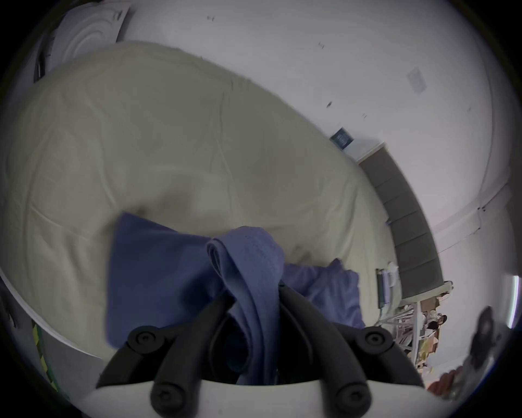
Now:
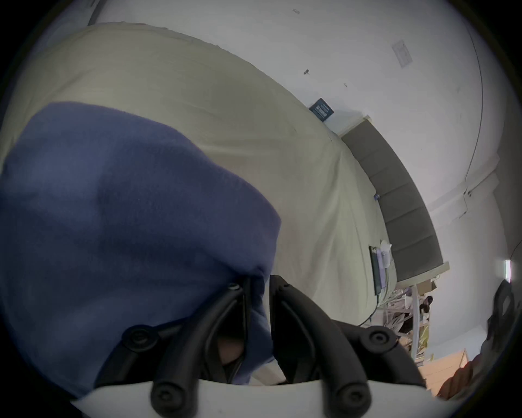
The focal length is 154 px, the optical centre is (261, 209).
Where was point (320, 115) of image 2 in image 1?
[340, 143]
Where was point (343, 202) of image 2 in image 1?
[357, 236]
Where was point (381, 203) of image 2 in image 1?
[392, 228]
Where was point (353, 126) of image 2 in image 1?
[370, 153]
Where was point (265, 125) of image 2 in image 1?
[305, 184]
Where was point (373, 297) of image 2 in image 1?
[376, 310]
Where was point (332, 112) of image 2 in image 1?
[352, 140]
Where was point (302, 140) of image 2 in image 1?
[329, 187]
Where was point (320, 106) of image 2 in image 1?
[340, 135]
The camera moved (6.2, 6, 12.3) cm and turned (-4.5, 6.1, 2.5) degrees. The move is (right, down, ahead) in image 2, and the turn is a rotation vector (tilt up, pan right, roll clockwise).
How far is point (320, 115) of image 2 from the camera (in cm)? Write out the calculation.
Match in image 1: (340, 143)
Lens distortion: too large to triangulate
Depth by eye ~ 100.9 cm
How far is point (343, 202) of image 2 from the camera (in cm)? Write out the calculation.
Match in image 1: (357, 236)
Lens distortion: too large to triangulate
Depth by eye ~ 37.4 cm
